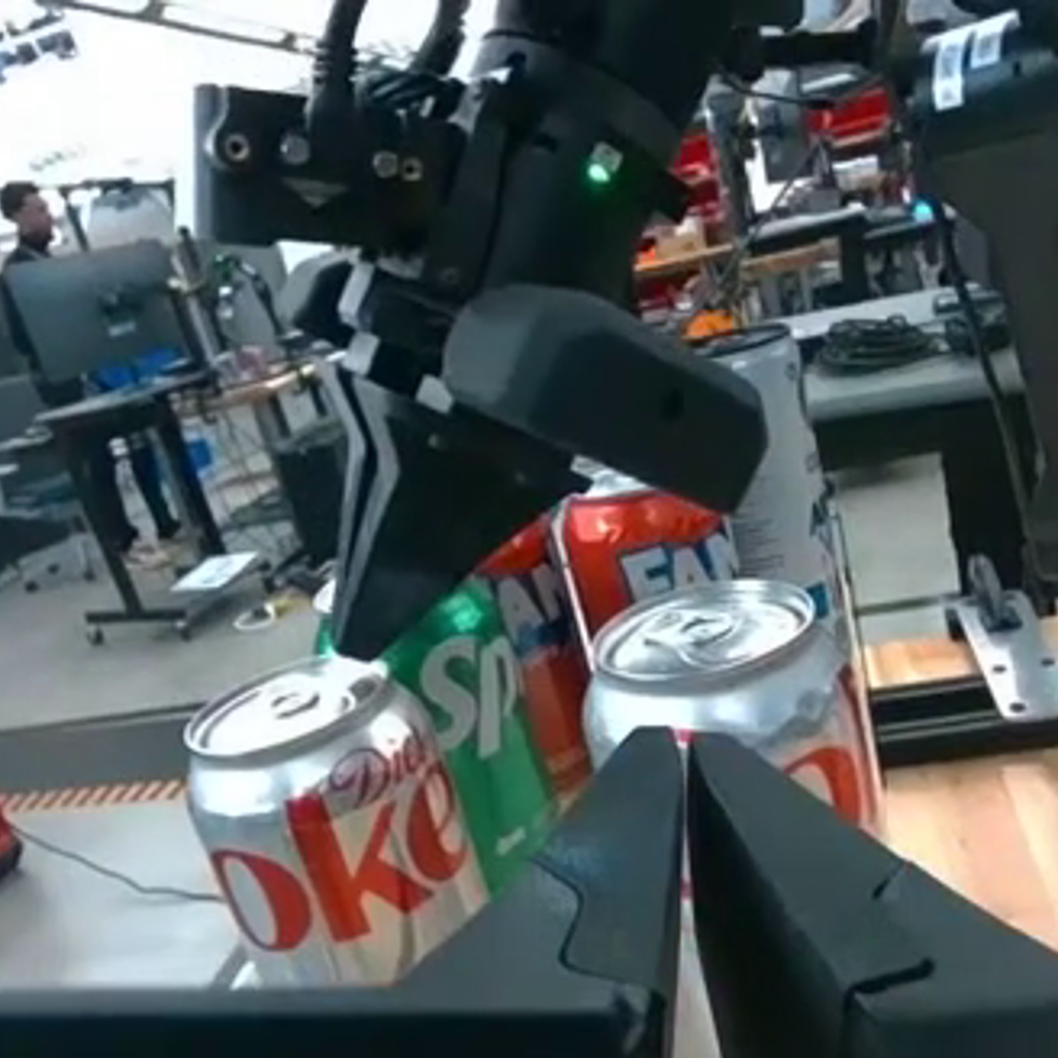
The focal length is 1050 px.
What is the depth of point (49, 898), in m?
2.46
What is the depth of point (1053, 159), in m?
0.45
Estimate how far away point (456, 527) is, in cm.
26.3
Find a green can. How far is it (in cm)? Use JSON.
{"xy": [453, 659], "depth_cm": 32.8}
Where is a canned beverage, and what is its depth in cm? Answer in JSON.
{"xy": [324, 788], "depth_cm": 24.5}
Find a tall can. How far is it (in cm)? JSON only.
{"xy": [646, 546], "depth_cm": 38.1}
